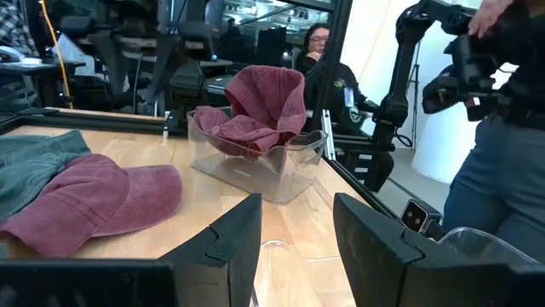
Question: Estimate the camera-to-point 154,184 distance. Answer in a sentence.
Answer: The z-distance from the camera to point 154,184 is 0.404 m.

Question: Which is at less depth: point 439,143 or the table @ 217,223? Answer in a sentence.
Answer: In the depth comparison of point 439,143 and the table @ 217,223, the closer one is the table @ 217,223.

